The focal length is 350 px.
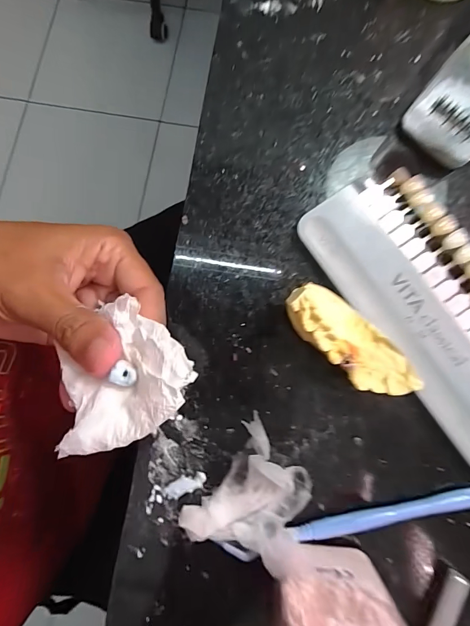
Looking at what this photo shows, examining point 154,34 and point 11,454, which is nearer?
point 11,454

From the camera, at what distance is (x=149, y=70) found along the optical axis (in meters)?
0.994

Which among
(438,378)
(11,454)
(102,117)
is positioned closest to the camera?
(438,378)

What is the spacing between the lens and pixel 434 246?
168 mm

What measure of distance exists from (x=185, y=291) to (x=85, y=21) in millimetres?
1393

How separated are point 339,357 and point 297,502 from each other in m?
0.070

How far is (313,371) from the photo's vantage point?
0.571ft

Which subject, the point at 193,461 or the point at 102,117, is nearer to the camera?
the point at 193,461

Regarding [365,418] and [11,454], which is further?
[11,454]

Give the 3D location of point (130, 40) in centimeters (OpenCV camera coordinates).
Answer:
(-34.6, -90.9, 103.4)

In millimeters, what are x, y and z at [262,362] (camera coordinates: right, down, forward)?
(14, 22, 174)

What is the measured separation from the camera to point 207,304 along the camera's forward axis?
17.5 cm

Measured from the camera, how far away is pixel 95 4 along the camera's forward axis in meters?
1.008

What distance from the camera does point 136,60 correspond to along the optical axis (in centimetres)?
103.0

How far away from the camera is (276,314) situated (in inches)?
6.86

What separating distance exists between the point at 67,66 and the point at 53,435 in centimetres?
137.1

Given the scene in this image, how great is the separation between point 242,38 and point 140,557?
266 millimetres

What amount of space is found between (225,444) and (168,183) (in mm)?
1156

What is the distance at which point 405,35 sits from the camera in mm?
177

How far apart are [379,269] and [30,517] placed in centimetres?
31.8

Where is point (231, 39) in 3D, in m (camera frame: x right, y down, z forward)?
(-0.002, -0.158, 0.178)

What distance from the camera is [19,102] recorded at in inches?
39.12

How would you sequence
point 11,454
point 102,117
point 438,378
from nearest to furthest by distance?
point 438,378 < point 11,454 < point 102,117
